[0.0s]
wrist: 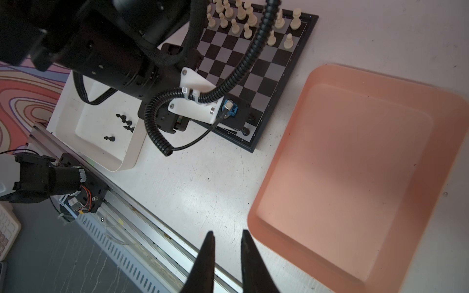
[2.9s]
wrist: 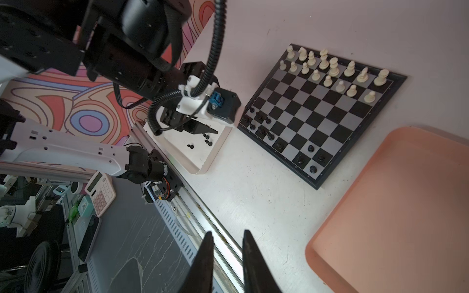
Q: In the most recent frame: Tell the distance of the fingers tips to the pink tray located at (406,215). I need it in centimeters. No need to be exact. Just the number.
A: 34
